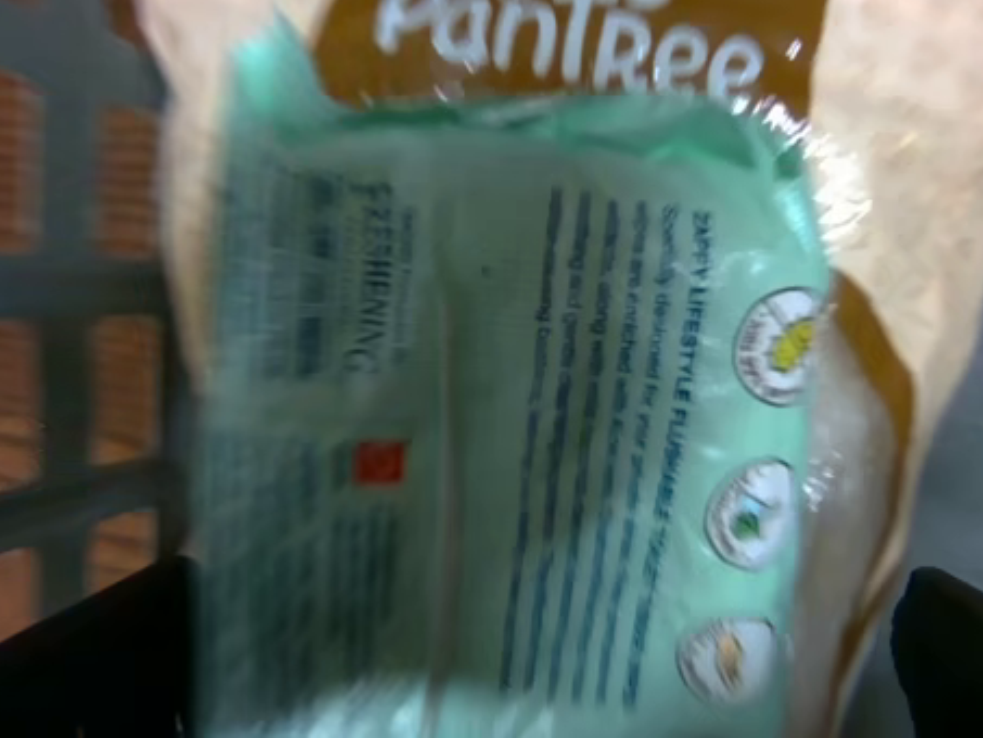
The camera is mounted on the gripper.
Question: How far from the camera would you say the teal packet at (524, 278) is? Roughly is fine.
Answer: 7 cm

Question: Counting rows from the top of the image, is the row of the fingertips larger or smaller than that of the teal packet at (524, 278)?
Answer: larger

